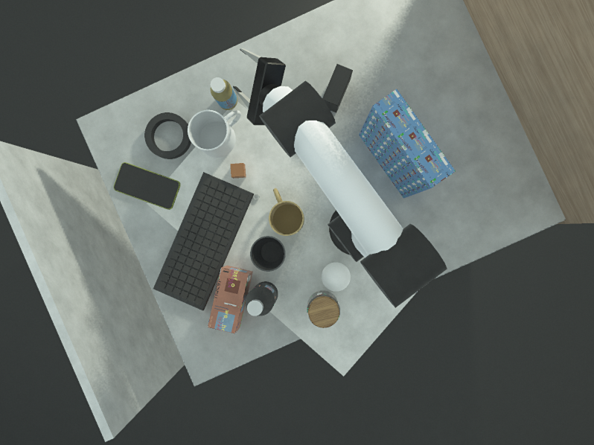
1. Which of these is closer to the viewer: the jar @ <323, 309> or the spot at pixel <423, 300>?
the jar @ <323, 309>
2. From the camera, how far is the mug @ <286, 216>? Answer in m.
1.25 meters
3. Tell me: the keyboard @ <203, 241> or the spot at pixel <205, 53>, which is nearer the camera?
the keyboard @ <203, 241>
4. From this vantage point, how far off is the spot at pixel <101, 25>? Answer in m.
2.13 meters
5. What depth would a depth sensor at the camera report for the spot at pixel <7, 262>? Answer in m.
2.13 meters
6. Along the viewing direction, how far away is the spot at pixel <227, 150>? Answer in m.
1.22 meters
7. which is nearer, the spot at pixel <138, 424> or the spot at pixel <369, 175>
the spot at pixel <369, 175>
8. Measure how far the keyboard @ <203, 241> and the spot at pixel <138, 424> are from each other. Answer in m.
1.22 meters
